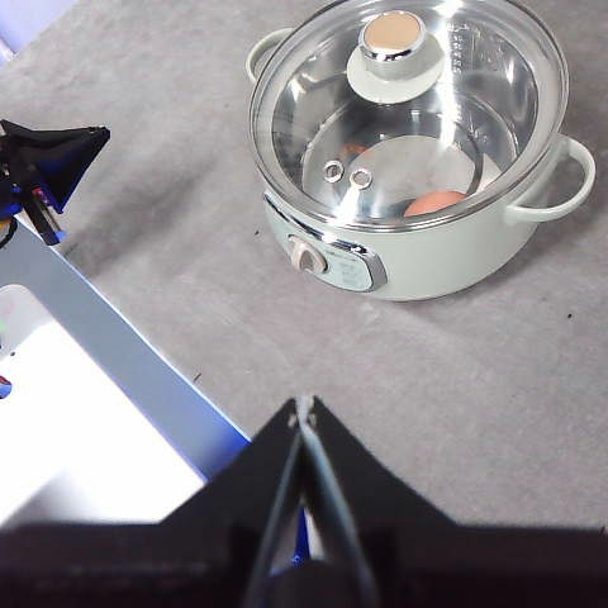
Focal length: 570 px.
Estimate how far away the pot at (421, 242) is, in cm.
40.5
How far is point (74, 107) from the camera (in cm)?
71.9
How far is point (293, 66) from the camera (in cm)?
48.6
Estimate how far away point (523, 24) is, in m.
0.431
